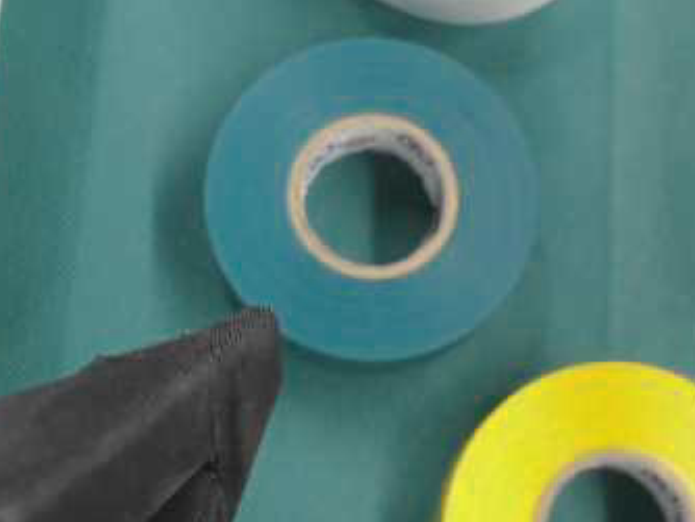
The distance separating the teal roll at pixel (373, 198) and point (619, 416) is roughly 75 mm.
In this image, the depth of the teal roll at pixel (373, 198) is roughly 305 mm.
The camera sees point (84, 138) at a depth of 304 mm.
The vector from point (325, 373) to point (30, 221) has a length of 73 mm.
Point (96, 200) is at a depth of 301 mm.
